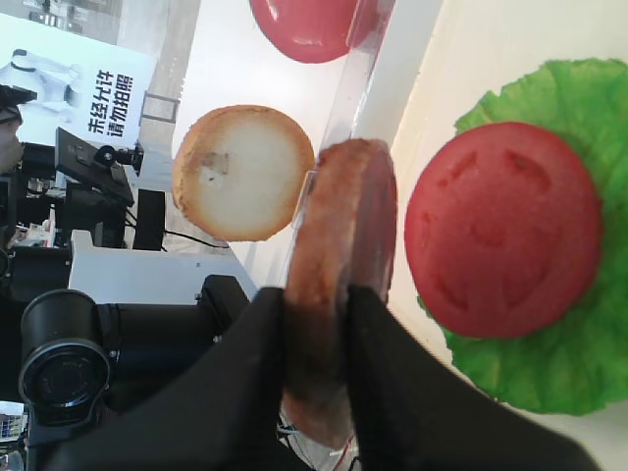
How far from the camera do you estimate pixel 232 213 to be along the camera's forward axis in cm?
31.6

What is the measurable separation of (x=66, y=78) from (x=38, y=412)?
2.624 meters

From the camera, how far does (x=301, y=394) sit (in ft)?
0.360

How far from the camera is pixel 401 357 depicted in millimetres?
84

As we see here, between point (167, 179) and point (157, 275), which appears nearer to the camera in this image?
point (157, 275)

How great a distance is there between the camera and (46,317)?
0.402 meters

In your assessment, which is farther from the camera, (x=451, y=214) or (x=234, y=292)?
(x=234, y=292)

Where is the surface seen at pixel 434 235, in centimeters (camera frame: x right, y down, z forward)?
(4.9, 0.6, 20.1)

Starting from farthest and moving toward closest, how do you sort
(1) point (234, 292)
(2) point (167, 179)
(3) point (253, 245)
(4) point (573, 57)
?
(2) point (167, 179) > (1) point (234, 292) > (3) point (253, 245) > (4) point (573, 57)

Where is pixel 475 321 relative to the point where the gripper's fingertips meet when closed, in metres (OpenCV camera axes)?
(0.059, 0.013, 0.057)

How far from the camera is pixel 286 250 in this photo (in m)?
0.383

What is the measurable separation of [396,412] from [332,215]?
0.168ft

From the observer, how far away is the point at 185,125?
65.8 cm

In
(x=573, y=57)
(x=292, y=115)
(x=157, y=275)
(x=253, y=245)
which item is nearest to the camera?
(x=573, y=57)

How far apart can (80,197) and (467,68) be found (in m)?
3.123

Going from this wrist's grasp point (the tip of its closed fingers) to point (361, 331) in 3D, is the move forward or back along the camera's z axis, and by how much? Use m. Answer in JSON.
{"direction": "back", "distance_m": 0.027}

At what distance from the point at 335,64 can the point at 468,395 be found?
0.303 m

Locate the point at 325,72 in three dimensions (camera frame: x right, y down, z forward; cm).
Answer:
(0.6, -11.0, 35.5)

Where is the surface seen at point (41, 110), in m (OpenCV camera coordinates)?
(-1.456, -0.581, 2.556)

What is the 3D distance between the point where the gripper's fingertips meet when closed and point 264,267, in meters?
0.294

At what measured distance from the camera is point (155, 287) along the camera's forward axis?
92.2 centimetres

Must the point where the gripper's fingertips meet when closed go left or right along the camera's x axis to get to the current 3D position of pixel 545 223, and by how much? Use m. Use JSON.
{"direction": "right", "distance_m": 0.076}

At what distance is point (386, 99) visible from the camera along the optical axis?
0.266 metres

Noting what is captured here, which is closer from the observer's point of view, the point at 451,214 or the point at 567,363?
the point at 567,363

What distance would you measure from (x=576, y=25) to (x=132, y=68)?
2.868 m

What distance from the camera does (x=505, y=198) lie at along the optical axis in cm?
17.4

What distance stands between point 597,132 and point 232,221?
220 millimetres
